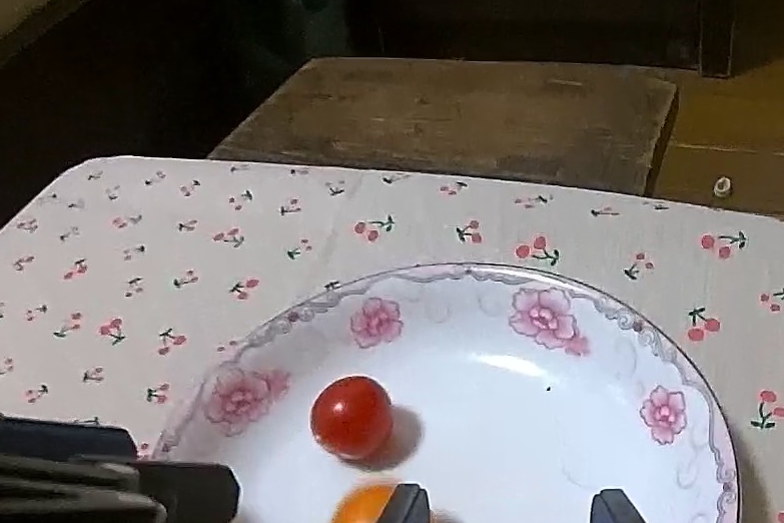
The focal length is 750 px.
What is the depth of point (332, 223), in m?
0.358
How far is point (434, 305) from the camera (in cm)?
27.9
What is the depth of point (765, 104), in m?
0.933
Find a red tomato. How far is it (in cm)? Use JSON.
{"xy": [352, 420], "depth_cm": 24.2}
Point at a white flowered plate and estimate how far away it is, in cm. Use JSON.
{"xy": [531, 393], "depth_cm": 26.4}
